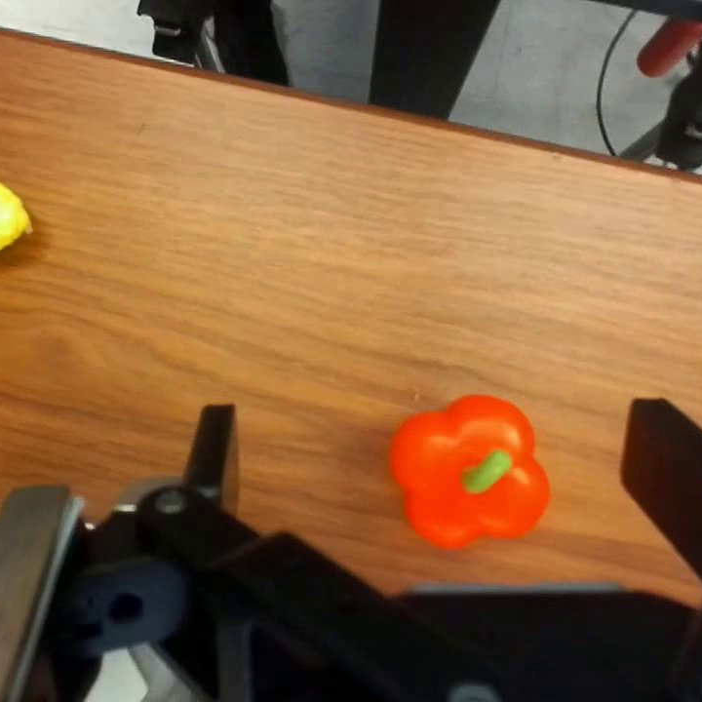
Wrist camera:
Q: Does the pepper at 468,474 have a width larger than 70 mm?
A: No.
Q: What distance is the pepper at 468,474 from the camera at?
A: Close to 24.9 cm.
